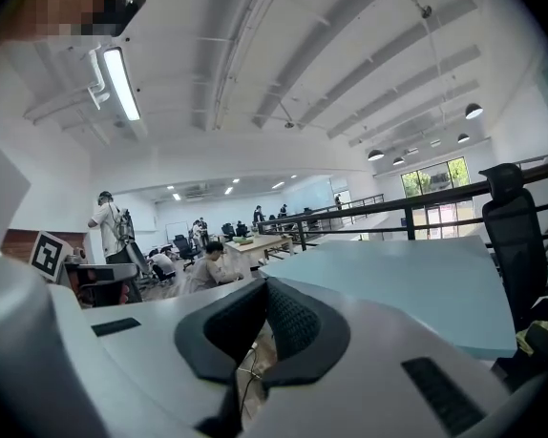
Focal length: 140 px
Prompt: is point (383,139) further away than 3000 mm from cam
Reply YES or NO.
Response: YES.

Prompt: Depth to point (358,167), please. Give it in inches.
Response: The camera is 214.3 in from point (358,167).

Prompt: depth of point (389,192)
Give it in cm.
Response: Somewhere near 566.5 cm.

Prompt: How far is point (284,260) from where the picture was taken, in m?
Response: I'd estimate 1.083 m.

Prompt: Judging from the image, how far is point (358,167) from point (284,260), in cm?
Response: Looks like 614.9 cm.

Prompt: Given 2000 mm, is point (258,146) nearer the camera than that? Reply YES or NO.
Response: NO.

